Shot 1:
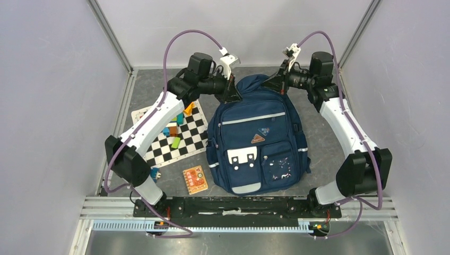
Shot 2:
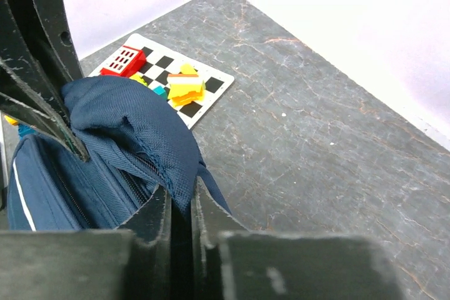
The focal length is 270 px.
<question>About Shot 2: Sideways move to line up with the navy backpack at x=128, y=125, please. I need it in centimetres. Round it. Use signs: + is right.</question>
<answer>-3</answer>
